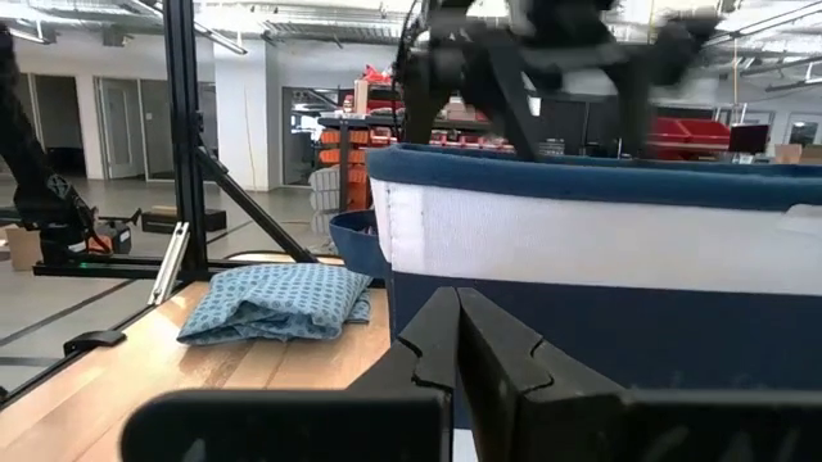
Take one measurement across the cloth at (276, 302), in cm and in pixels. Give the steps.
Actual size ≈ 24.3 cm
Edge pixels: (198, 306), (367, 299)
Size in pixels = sqrt((367 - 198)^2 + (306 - 299)^2) = 169 px
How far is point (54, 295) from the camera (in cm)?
270.5
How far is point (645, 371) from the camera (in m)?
0.153
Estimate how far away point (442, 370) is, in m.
0.064
